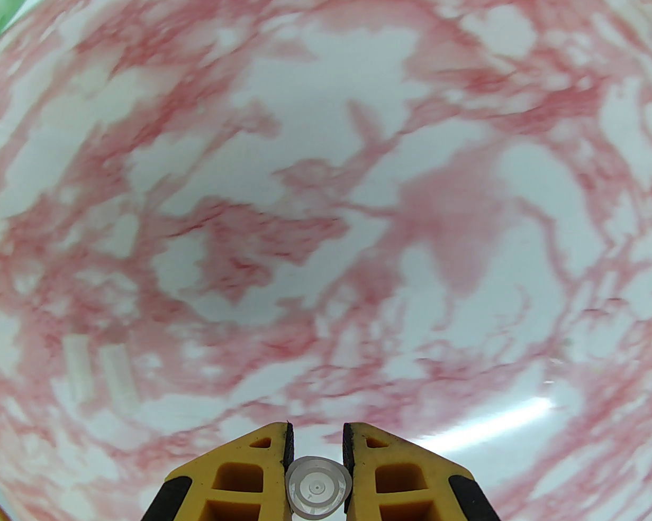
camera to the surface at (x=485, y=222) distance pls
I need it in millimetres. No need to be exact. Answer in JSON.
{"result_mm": 150}
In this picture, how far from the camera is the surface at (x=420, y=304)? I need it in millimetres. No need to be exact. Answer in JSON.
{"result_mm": 151}
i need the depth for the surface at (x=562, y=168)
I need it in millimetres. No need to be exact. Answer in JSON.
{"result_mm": 148}
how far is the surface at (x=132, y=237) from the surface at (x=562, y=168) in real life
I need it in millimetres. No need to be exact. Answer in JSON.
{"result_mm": 218}
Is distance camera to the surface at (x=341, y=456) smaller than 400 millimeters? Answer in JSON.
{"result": true}
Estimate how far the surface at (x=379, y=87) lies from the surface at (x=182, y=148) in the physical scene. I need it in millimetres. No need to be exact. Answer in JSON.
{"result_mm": 96}
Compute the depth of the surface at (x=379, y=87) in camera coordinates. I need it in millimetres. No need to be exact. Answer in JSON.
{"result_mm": 150}
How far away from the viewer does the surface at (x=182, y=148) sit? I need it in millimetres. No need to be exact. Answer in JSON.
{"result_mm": 153}
